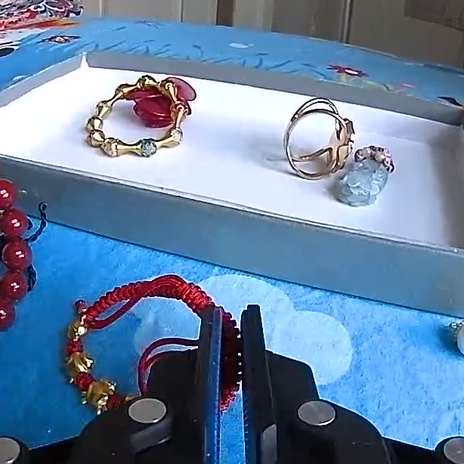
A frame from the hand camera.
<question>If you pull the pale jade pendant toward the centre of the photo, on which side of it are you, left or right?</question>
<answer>left</answer>
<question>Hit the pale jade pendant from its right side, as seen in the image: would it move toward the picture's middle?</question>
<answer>yes</answer>
